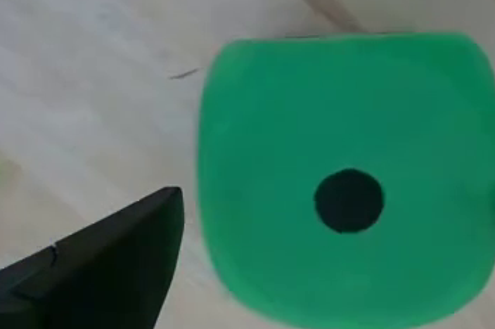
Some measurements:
> What depth would a depth sensor at the camera report for the green die, in inches? A rough figure will do. Digits only.
4
